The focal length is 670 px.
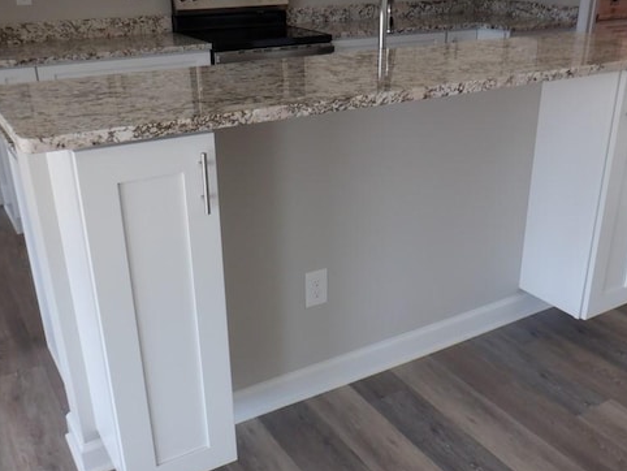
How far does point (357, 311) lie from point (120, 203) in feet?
3.55

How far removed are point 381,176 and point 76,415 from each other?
3.70 ft

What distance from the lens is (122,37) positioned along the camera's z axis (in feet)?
12.4

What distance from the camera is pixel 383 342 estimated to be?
2.32 meters

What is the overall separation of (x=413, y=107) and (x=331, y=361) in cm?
86

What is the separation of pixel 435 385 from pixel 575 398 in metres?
0.46

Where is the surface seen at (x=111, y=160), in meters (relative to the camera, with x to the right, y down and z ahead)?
(-0.38, -0.14, 1.26)

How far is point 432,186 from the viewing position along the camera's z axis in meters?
2.19

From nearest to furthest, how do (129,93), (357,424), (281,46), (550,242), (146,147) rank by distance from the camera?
(146,147) → (129,93) → (357,424) → (550,242) → (281,46)

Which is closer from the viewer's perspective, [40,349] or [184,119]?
[184,119]

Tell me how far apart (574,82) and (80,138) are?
1.66m

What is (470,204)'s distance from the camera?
2.31 m

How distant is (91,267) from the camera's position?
133 cm

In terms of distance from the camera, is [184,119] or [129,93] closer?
[184,119]

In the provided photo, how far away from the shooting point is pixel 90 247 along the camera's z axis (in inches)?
51.4

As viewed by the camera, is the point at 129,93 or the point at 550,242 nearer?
the point at 129,93

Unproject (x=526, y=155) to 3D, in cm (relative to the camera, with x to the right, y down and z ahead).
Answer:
(76, -29, 238)

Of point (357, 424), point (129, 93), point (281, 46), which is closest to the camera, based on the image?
point (129, 93)

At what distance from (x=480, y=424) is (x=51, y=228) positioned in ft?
4.52

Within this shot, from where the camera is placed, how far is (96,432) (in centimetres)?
188

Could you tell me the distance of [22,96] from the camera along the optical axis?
59.1 inches

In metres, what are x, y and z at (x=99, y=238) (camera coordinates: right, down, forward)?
(-0.42, 0.01, 1.31)

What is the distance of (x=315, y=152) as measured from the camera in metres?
1.90
